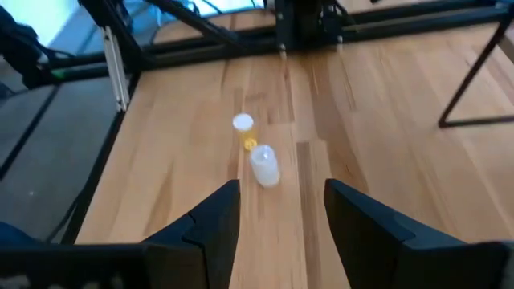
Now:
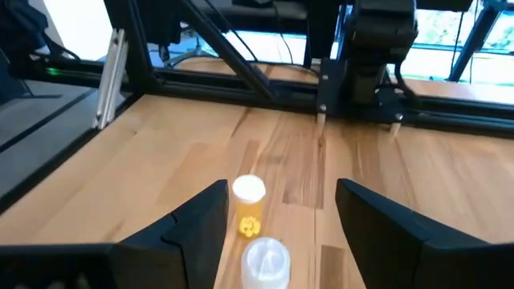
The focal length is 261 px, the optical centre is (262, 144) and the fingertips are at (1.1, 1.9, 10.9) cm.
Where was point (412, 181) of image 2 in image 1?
[352, 87]
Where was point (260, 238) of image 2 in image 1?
[257, 147]
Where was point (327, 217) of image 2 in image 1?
[298, 125]
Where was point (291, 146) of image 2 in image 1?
[266, 83]
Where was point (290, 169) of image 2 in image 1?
[268, 101]
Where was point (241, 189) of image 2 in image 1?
[238, 124]
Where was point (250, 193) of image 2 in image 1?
[245, 124]
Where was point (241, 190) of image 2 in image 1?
[239, 124]
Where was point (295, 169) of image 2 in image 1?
[271, 100]
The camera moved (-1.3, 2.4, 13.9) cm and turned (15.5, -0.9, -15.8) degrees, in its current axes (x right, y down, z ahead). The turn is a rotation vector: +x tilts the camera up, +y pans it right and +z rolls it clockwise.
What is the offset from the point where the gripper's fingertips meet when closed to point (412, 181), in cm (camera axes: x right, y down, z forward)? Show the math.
Same point in image 1: (352, 87)
Lens distortion: small
Corrected for the turn = (352, 87) rotated by (-15.5, 0.9, 15.8) degrees = (358, 185)
Disparity in x = 358 - 412 = -54 px
Pixels from centre = 358 - 262 = 96 px
Depth = (focal length * move right - pixels from centre * move ahead) / disparity = (261 * (-1.3) - 96 * 13.9) / (-54) = (-339.3 - 1334.4) / (-54) = -1673.7 / (-54) = 31.0 cm
Right of the camera = (x - centre x) * depth / focal length = (412 - 262) * 31.0 / 261 = 17.8 cm
Down from the camera = (y - centre y) * depth / focal length = (181 - 144) * 31.0 / 261 = 4.4 cm
Offset = (right, down, depth) - fingertips = (17.8, 4.4, 31.0) - (1.1, 1.9, 10.9) = (16.7, 2.5, 20.1) cm
Between the fingers? no
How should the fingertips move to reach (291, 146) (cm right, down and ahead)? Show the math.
Same point in image 1: (266, 83)
Lens distortion: small
Corrected for the turn = (266, 83) rotated by (-15.5, 0.9, 15.8) degrees = (276, 158)
Disparity in x = 276 - 291 = -15 px
Pixels from centre = 276 - 262 = 14 px
Depth = (focal length * move right - pixels from centre * move ahead) / disparity = (261 * (-1.3) - 14 * 13.9) / (-15) = (-339.3 - 194.6) / (-15) = -533.9 / (-15) = 35.6 cm
Right of the camera = (x - centre x) * depth / focal length = (291 - 262) * 35.6 / 261 = 4.0 cm
Down from the camera = (y - centre y) * depth / focal length = (146 - 144) * 35.6 / 261 = 0.3 cm
Offset = (right, down, depth) - fingertips = (4.0, 0.3, 35.6) - (1.1, 1.9, 10.9) = (2.9, -1.6, 24.7) cm
Between the fingers? no
